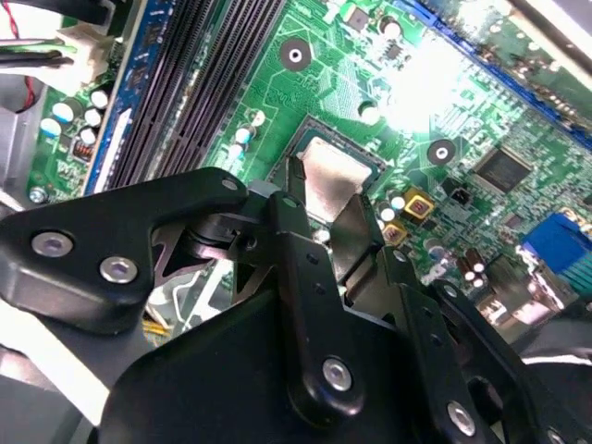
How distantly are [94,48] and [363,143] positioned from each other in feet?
0.352

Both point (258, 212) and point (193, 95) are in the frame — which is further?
point (193, 95)

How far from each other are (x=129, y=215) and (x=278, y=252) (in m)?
0.035

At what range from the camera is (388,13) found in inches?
5.17

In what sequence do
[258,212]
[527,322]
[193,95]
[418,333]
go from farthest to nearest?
[527,322], [193,95], [258,212], [418,333]

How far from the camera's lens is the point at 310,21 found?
134 millimetres

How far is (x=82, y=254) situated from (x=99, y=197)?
19mm

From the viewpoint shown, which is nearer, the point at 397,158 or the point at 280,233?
the point at 280,233

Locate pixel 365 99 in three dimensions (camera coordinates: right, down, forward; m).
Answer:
(0.029, -0.049, 0.149)

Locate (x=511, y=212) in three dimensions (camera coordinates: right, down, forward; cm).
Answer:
(10.5, -0.4, 17.6)

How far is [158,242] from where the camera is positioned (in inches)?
3.79

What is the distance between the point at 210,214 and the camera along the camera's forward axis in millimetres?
102

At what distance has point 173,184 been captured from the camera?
9.8 centimetres

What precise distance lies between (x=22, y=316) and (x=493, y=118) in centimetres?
16.8

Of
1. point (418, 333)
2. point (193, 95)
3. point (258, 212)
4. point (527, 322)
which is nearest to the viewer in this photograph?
point (418, 333)

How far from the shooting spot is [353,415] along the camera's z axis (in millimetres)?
60

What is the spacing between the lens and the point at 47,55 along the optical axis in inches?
4.53

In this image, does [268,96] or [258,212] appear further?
[268,96]

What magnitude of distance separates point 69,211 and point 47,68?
7.2 cm

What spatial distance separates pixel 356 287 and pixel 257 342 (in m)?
0.066

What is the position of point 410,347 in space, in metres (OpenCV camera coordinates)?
(0.026, 0.029, 0.083)

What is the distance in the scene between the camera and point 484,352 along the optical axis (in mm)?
103

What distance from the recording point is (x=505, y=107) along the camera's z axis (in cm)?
14.9
